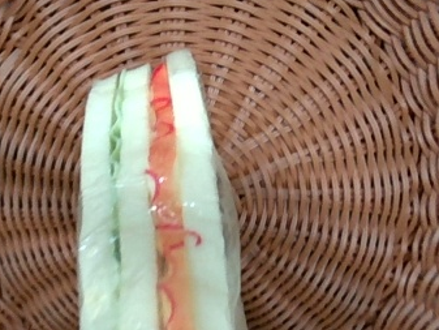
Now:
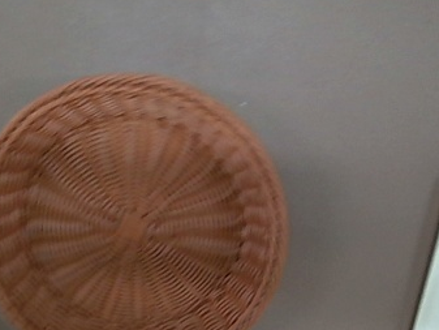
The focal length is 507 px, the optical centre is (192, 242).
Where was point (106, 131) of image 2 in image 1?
out of view
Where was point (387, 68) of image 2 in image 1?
out of view
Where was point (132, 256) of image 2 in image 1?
hidden
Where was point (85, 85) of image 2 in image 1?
out of view
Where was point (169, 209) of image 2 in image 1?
[272, 183]
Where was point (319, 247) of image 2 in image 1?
out of view
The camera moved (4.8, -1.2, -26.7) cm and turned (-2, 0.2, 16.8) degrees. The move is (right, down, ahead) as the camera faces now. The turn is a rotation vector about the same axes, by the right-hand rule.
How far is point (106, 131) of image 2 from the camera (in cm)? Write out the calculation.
Match in image 1: out of view, so can't triangulate
Depth ~ 48.1 cm
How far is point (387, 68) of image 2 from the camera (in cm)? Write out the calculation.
Match in image 1: out of view, so can't triangulate
Depth ~ 48.2 cm
